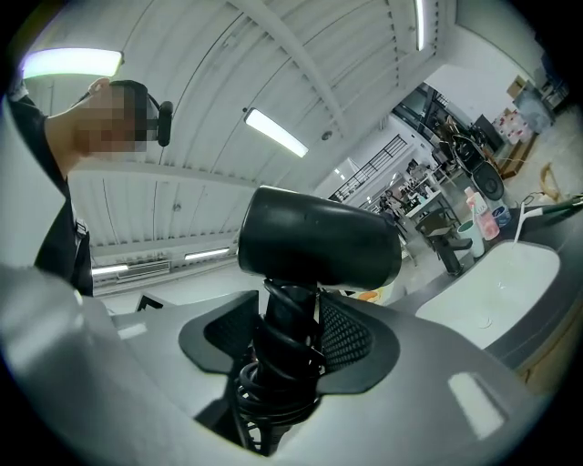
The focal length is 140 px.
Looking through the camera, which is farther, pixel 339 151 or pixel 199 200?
pixel 339 151

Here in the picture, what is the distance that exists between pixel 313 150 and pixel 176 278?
4776mm

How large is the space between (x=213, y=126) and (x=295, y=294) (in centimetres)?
195.0

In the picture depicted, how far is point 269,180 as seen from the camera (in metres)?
2.709

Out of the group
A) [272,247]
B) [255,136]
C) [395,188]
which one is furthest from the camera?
[395,188]

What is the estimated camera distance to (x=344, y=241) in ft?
0.268

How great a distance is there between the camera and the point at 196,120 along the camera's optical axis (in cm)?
110.4

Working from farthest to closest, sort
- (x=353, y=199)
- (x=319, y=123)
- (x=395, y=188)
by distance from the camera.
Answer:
(x=353, y=199), (x=395, y=188), (x=319, y=123)

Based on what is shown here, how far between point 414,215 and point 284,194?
2795 mm

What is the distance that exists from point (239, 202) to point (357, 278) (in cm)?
293.8

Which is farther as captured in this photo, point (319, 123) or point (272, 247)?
point (319, 123)

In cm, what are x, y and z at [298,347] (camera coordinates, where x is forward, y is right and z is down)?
(7.3, 0.5, 7.8)

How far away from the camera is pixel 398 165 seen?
5.047m

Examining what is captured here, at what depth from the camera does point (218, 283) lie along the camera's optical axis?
3971 millimetres

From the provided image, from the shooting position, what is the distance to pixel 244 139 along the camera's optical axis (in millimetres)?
1670

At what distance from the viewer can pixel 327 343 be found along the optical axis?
0.075 meters

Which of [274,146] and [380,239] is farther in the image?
[274,146]

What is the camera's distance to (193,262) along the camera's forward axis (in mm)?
3675

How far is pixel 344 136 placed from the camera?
252.4cm

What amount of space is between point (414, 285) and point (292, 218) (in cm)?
234.5

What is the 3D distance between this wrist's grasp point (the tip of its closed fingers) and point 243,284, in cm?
507.9

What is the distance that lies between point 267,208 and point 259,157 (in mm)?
2355

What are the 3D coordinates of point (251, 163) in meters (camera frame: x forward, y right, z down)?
(2.108, -0.633, -1.066)

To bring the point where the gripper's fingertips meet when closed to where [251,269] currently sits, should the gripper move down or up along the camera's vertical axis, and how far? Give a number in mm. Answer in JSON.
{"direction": "up", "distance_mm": 25}

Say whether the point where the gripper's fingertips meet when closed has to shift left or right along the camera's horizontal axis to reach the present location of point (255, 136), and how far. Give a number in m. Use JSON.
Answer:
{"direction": "left", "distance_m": 0.485}

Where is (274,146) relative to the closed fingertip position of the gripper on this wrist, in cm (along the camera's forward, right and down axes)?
(193.1, -24.6, -138.3)

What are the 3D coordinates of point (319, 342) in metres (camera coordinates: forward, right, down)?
(0.082, 0.021, 0.084)
